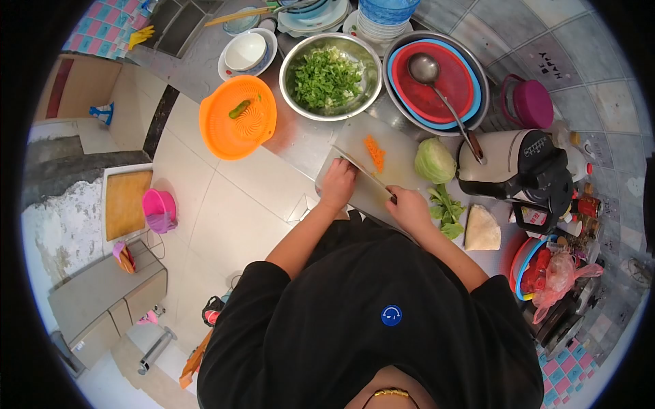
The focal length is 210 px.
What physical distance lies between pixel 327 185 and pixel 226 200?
1306 mm

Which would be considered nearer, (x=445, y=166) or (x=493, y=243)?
(x=445, y=166)

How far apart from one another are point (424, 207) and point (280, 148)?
1.390ft

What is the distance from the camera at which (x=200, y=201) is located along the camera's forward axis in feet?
4.769

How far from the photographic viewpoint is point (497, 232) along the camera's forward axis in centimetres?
58.1

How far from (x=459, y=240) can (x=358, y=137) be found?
456mm

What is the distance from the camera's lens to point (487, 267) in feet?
2.046

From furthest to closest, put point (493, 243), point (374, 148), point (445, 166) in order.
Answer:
1. point (493, 243)
2. point (374, 148)
3. point (445, 166)

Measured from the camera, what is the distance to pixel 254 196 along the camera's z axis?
1.455m

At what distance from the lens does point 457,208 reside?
0.560m

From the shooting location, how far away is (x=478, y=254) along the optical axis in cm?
60.7

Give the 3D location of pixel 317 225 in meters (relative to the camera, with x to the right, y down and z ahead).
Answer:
(-0.056, 0.043, 0.460)

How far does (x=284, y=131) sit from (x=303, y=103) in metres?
0.104

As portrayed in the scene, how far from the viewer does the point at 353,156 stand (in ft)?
1.764

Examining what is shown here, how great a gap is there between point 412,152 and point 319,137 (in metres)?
0.268

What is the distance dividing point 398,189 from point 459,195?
280 mm

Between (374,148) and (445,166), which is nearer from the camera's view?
(445,166)

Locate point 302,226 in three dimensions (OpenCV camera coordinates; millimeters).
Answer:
(-85, 45, 447)

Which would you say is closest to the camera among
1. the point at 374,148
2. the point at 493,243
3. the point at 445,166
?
the point at 445,166

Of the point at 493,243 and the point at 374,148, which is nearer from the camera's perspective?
the point at 374,148

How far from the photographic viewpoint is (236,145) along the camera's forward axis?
1.629 ft

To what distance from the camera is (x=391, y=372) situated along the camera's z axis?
0.156 metres

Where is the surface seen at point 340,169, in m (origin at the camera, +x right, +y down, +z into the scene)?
(-0.004, -0.084, 0.485)
